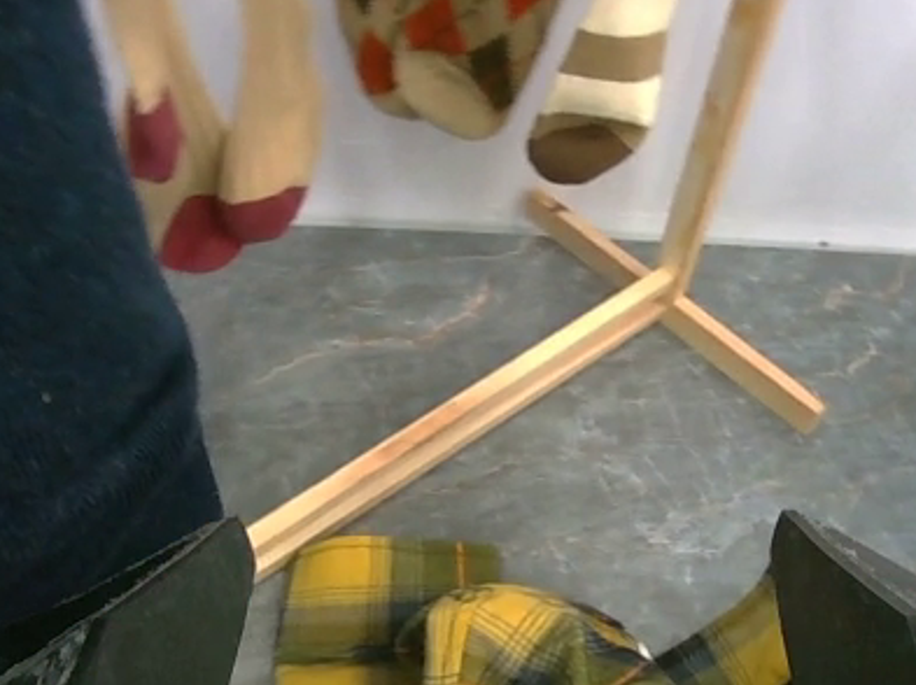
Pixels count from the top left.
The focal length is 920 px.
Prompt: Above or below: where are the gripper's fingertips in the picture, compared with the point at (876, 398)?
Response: The gripper's fingertips appear below the point at (876, 398) in the picture.

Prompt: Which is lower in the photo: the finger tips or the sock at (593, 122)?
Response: The finger tips are lower in the photo.

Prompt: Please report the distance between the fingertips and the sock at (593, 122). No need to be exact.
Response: About 352 mm straight-line.

